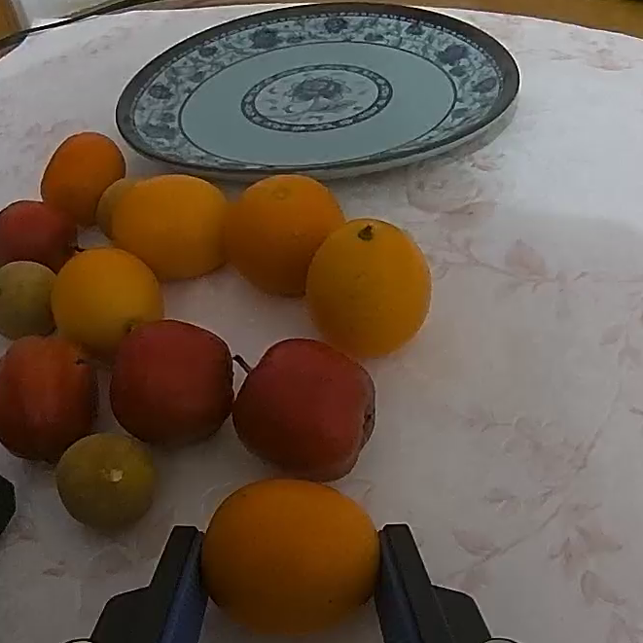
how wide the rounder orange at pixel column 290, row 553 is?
roughly 3.3 centimetres

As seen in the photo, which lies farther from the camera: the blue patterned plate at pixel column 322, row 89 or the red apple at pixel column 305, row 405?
the blue patterned plate

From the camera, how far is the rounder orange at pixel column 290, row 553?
roughly 10.3 centimetres

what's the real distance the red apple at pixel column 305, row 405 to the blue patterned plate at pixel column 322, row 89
roughly 18.8 centimetres

